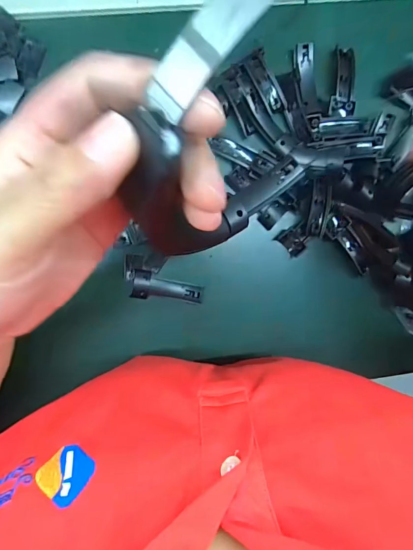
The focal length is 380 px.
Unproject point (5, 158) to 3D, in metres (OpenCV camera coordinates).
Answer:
(-0.065, -0.037, 0.123)

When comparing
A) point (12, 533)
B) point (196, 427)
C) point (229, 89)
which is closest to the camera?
point (12, 533)

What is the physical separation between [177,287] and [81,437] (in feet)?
0.509

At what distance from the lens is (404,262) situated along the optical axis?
341mm

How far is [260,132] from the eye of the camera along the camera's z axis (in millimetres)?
332

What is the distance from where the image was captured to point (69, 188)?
11.4 cm

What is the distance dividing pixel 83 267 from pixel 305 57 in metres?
0.276

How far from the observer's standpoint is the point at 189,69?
325 millimetres

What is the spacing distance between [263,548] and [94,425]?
0.339ft

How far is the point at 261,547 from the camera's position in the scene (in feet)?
0.529

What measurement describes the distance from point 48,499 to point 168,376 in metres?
0.090

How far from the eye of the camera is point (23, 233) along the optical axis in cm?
11.7

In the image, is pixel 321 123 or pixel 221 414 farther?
pixel 321 123

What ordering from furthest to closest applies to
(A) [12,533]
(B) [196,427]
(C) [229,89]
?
(C) [229,89] > (B) [196,427] > (A) [12,533]

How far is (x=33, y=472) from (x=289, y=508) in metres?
0.124

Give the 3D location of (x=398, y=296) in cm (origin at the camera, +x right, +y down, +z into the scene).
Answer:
(17.7, 2.0, 35.4)

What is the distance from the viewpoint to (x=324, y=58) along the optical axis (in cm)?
33.8

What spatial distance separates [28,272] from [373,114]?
0.334 metres

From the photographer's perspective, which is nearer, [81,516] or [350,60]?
[81,516]

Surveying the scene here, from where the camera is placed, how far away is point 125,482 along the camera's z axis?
0.184m

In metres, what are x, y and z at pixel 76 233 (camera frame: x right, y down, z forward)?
(-0.058, -0.019, 0.172)

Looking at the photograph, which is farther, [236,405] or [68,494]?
[236,405]

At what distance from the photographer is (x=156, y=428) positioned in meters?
0.207
